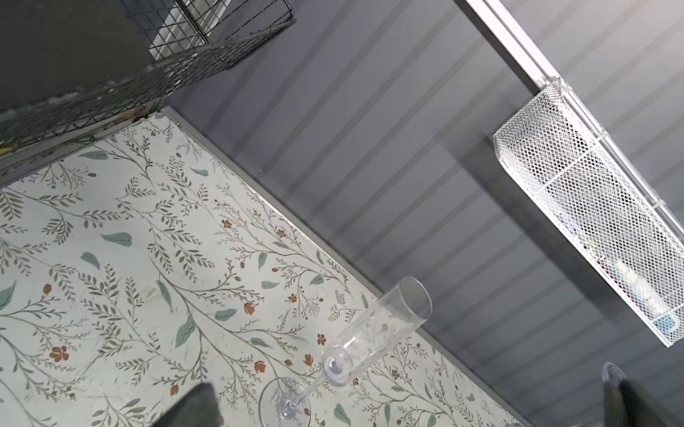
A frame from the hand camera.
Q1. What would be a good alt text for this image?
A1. Tilted view of an empty champagne flute on a floral-patterned surface by a grey ribbed wall.

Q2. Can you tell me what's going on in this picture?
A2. A clear stemmed glass stands on a surface with a leafy floral pattern, beside a grey ribbed wall with a white mesh basket hanging on it and a dark wire basket nearby.

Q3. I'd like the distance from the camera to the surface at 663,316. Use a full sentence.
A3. The surface at 663,316 has a depth from the camera of 54.7 cm.

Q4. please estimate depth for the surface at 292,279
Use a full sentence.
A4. The surface at 292,279 appears at a camera distance of 66.7 cm.

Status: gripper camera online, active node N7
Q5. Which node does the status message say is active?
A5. N7

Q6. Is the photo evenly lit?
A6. No, the upper right is brighter, and the hanging basket casts a shadow on the grey wall.

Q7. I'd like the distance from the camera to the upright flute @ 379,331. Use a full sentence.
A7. Along the camera's viewing axis, the upright flute @ 379,331 is 41.8 cm out.

